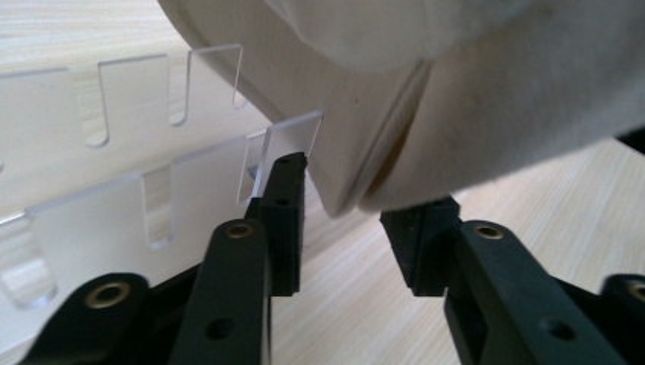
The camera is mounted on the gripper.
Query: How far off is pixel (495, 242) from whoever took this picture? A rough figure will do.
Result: About 0.07 meters.
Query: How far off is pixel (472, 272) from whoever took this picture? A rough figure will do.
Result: About 0.07 meters.
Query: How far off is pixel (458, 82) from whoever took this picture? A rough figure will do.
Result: About 0.07 meters.
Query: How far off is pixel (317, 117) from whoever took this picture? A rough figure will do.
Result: About 0.12 meters.
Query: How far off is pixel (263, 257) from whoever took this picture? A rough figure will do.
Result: About 0.07 meters.
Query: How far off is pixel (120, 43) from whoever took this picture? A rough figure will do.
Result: About 0.27 meters.
